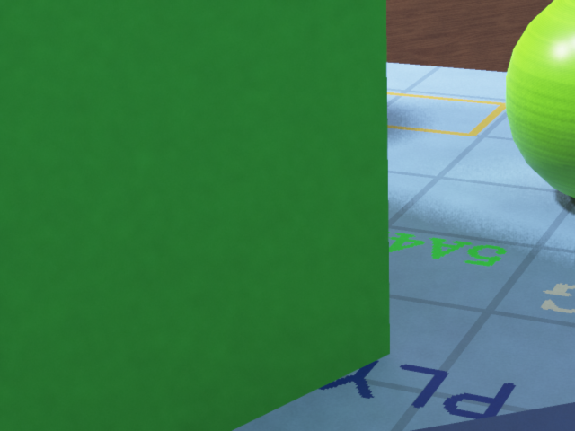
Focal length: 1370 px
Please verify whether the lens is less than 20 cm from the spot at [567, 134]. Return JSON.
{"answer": false}
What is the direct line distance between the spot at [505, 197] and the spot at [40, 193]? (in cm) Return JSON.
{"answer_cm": 22.3}
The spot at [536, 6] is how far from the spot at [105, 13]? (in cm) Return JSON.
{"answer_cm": 347.9}
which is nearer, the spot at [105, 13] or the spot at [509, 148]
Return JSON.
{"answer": "spot at [105, 13]"}
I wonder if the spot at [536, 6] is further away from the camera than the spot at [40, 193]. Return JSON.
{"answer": true}
